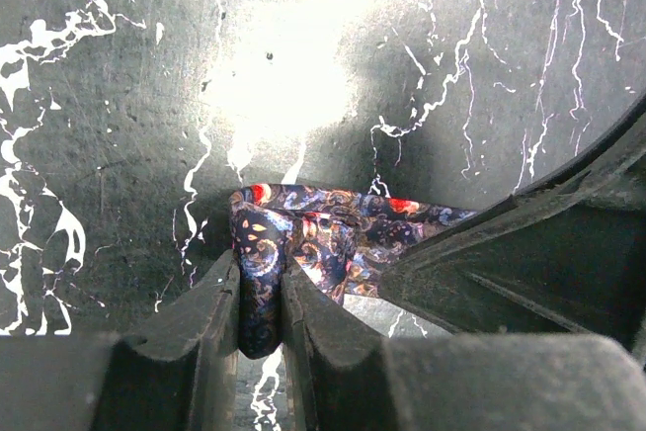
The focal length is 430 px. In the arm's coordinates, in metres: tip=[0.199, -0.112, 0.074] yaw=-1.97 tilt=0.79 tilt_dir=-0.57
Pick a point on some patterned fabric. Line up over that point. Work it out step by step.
Patterned fabric: pixel (345, 230)
Where the gripper would land: (258, 263)
Gap right in the picture ~ 0.043 m
Gap up in the picture ~ 0.005 m
Picture right, in the arm's axes = (cos(yaw), sin(yaw)) = (cos(-1.97), sin(-1.97)) = (-0.389, -0.921)
Picture up, in the arm's axes = (-sin(yaw), cos(yaw)) = (0.921, -0.389)
Move = gap right * picture right + gap up * picture up = 0.043 * (-0.389, -0.921) + 0.005 * (0.921, -0.389) = (-0.012, -0.042) m
Target = tip + move = (0.199, -0.112) + (-0.012, -0.042) = (0.187, -0.154) m
Length of the move = sqrt((-0.012)**2 + (-0.042)**2) = 0.044 m
Lined up already (within 0.02 m)? 0.044 >= 0.02, so no
